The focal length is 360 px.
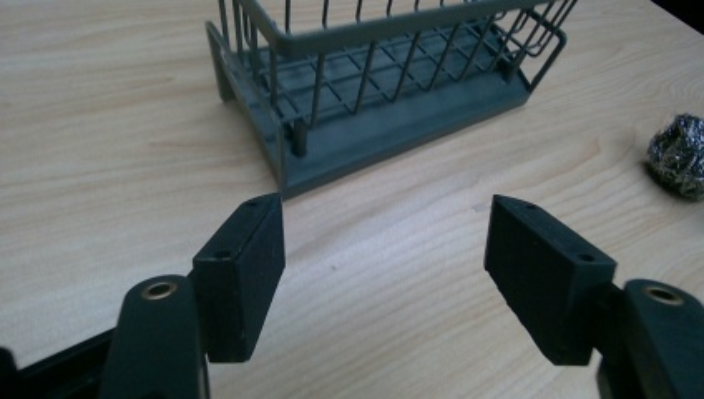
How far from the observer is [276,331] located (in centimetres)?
17.3

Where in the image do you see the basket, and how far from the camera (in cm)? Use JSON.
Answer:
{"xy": [382, 85], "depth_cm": 24.0}

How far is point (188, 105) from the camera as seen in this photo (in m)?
0.241

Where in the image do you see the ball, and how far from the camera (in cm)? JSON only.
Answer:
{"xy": [678, 153], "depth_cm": 26.1}

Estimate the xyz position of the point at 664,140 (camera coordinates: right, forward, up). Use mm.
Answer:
(237, 271, 45)

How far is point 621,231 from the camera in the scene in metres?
0.247

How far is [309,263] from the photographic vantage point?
19.5 cm

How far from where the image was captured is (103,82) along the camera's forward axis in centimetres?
24.0

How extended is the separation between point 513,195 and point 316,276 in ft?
0.488

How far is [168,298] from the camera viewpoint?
0.063 meters

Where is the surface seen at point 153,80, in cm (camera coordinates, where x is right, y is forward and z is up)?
(-13.8, 24.8, 8.3)

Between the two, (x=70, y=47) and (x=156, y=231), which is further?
(x=70, y=47)

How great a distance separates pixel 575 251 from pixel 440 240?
0.148 metres

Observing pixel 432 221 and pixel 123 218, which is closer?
pixel 123 218

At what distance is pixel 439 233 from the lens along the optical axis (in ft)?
0.723

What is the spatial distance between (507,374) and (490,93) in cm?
19.7

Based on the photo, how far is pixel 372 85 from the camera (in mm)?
238

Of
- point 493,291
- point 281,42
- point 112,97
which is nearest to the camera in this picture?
point 281,42

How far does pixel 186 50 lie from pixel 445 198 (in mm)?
221
